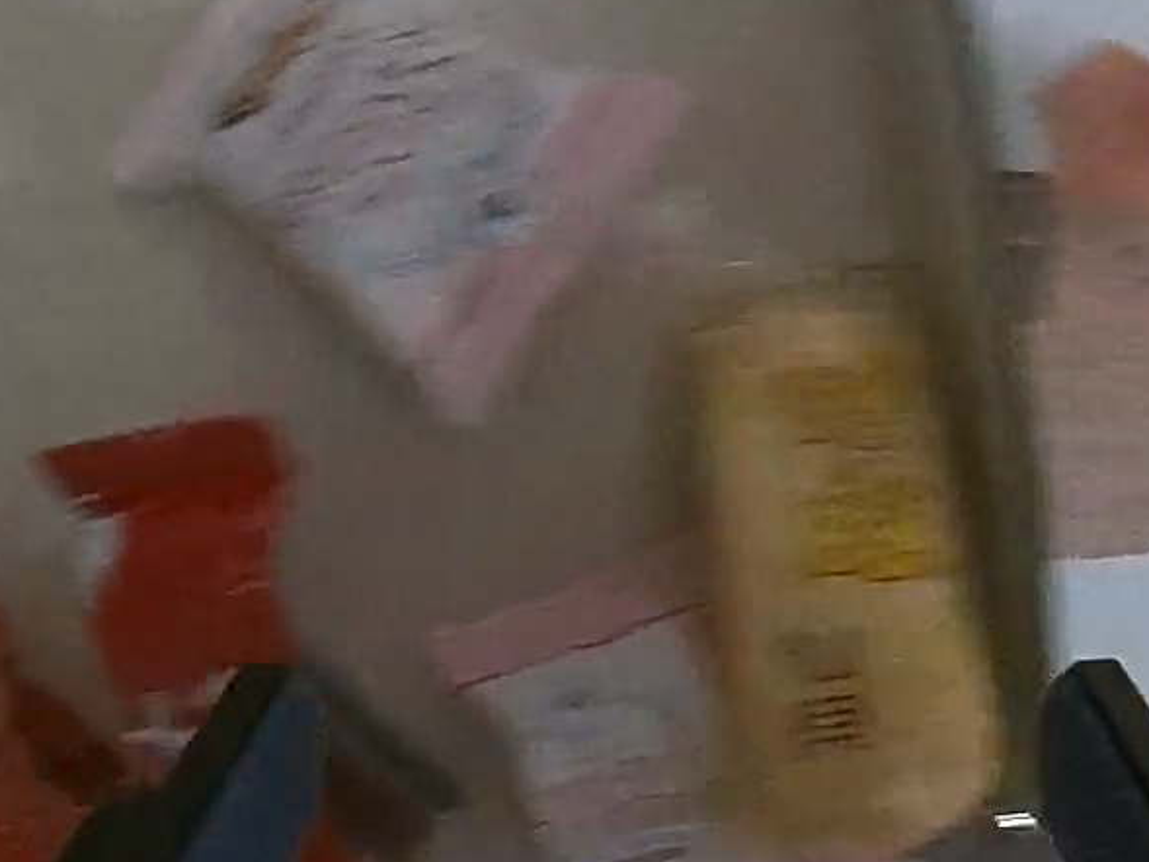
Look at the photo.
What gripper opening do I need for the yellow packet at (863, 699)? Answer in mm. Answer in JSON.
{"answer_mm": 35}
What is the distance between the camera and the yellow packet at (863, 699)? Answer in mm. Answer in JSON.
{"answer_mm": 154}
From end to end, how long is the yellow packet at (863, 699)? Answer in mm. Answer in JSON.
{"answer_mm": 80}
